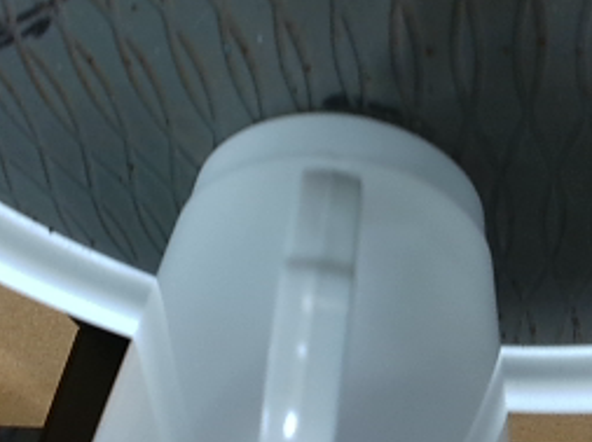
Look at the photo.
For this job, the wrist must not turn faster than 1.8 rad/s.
how far between the surface at x=202, y=249 and the spot at x=335, y=307
Answer: 5.3 centimetres
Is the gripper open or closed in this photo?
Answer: Can't tell from this view
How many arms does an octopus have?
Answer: Eight
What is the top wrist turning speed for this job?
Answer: 1.8 rad/s
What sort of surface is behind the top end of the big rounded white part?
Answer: A dark grey surface with wavy lines
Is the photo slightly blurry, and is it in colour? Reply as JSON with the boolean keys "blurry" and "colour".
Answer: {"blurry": true, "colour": true}
